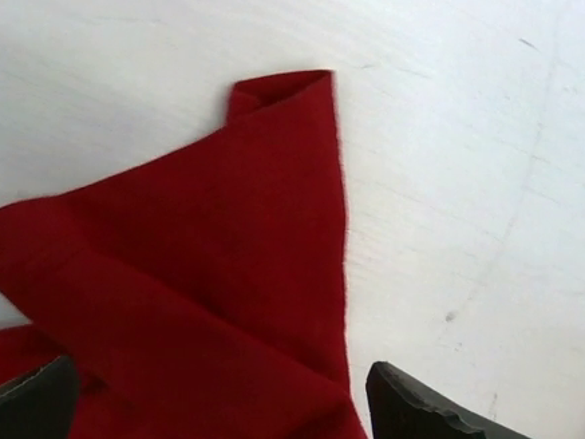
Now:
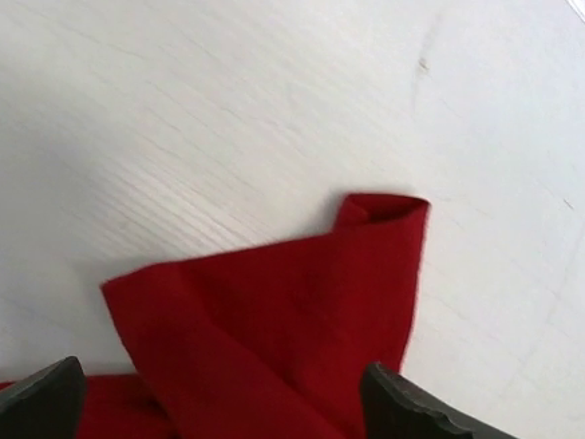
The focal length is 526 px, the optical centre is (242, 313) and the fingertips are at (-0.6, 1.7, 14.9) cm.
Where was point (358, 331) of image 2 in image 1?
[280, 235]
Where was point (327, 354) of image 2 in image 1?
[250, 266]
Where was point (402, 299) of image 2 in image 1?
[326, 190]
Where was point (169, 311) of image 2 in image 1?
[47, 248]
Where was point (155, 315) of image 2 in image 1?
[32, 256]
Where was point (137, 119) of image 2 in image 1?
out of view
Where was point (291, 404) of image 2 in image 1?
[213, 328]
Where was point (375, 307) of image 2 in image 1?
[294, 204]
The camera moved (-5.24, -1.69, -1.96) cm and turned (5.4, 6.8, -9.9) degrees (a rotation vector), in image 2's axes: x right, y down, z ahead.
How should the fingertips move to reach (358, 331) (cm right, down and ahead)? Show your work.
Match in image 1: (280, 235)
Lens distortion: small
With the camera's turn undone = (280, 235) rotated by (-5.4, -6.8, 9.9) degrees = (226, 287)
Parallax in x = 226 - 358 = -132 px
Pixels from centre = 226 - 242 = -16 px
Depth = (focal length × move right - pixels from centre × move ahead) / parallax = (526 × (-5.24) - (-16) × (-1.96)) / (-132) = (-2756.24 - 31.36) / (-132) = -2787.6 / (-132) = 21.1 cm
Right of the camera = (x - centre x) × depth / focal length = (358 - 242) × 21.1 / 526 = 4.7 cm
Down from the camera = (y - centre y) × depth / focal length = (331 - 313) × 21.1 / 526 = 0.7 cm
From the fingertips = (right, down, depth) - fingertips = (4.7, 0.7, 21.1) - (-0.6, 1.7, 14.9) = (5.3, -1.0, 6.2) cm
Between the fingers? no
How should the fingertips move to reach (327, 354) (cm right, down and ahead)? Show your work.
Match in image 1: (250, 266)
Lens distortion: small
With the camera's turn undone = (250, 266) rotated by (-5.4, -6.8, 9.9) degrees = (191, 312)
Parallax in x = 191 - 327 = -136 px
Pixels from centre = 191 - 242 = -51 px
Depth = (focal length × move right - pixels from centre × move ahead) / parallax = (526 × (-5.24) - (-51) × (-1.96)) / (-136) = (-2756.24 - 99.96) / (-136) = -2856.2 / (-136) = 21.0 cm
Right of the camera = (x - centre x) × depth / focal length = (327 - 242) × 21.0 / 526 = 3.4 cm
Down from the camera = (y - centre y) × depth / focal length = (354 - 313) × 21.0 / 526 = 1.6 cm
From the fingertips = (right, down, depth) - fingertips = (3.4, 1.6, 21.0) - (-0.6, 1.7, 14.9) = (4.0, -0.1, 6.1) cm
Between the fingers? no
